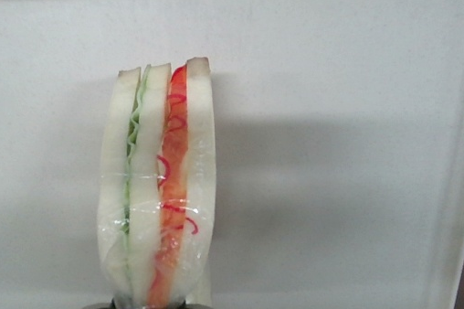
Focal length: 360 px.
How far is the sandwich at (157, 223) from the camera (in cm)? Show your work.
Actual size ≈ 4.7 cm
Opposite edges: (96, 220), (213, 226)
Size in the image = √((213 - 96)² + (226 - 220)²) = 117 px
Depth = focal length × actual size / size in the image = 360 × 4.7 / 117 = 14.5 cm
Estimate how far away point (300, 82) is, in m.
0.215
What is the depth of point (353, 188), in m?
0.234
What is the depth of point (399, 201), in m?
0.237
